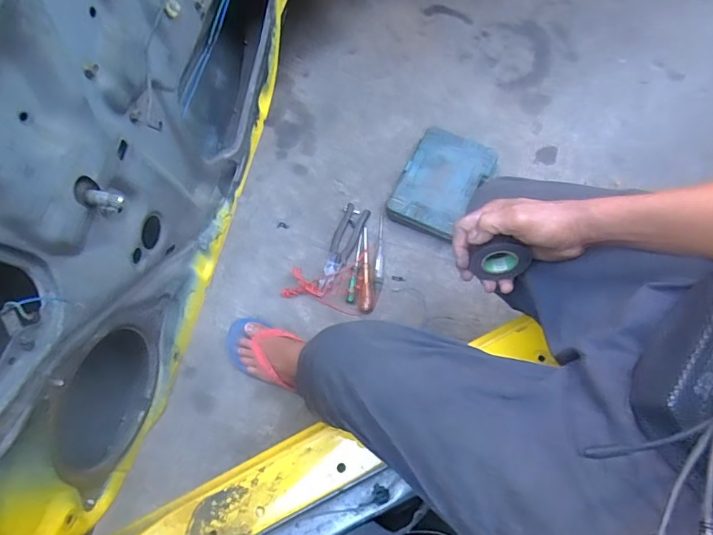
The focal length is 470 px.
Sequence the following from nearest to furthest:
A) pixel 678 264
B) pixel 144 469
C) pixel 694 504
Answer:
pixel 694 504, pixel 678 264, pixel 144 469

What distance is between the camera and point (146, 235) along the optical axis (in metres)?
0.53

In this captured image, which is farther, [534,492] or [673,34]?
[673,34]

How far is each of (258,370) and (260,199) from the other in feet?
1.29

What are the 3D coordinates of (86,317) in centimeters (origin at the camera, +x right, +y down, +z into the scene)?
(-24.6, 4.6, 43.2)

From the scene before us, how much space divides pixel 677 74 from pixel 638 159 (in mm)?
290

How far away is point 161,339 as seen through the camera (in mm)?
578

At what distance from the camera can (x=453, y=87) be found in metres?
1.16

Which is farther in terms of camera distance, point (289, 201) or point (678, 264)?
point (289, 201)

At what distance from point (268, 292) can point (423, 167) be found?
42.3 centimetres

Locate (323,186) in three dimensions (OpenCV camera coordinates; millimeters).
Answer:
(-75, -186, 1085)

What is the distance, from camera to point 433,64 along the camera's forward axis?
1173 millimetres

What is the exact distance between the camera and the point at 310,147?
1.12 meters

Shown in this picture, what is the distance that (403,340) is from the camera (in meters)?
0.44

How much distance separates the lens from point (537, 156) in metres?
1.09

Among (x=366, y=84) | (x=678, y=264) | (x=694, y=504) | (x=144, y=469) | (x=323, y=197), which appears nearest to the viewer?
(x=694, y=504)

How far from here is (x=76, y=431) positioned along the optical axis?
581mm

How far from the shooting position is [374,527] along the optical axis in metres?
0.56

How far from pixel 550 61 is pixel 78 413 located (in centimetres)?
122.8

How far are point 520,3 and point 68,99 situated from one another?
1209 mm

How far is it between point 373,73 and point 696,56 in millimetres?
801

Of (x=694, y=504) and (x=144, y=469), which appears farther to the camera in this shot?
(x=144, y=469)

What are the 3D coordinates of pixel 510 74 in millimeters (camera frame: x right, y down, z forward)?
(378, -477, 1166)
